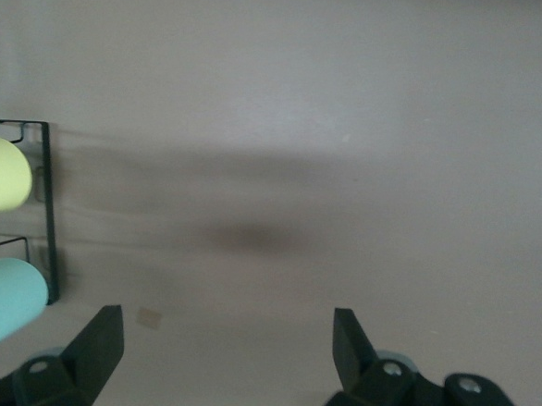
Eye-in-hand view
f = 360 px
### Are the gripper fingertips closer than 0.1 m to the light blue cup? Return a boolean.
false

